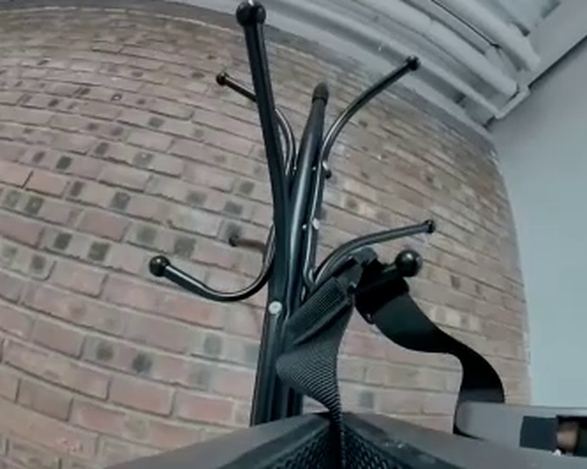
> Give the depth of point (362, 205) relative to the camera. Measure in cm. Number only.
70.9
> What's the distance from my viewpoint to point (443, 256)? Measure in cm. Number only.
72.1
> Report the depth value at point (203, 392). Measure in cm. Number only.
41.9
> So how far away from us is point (448, 92) in this picture? Measure in cm. Number only.
119.6
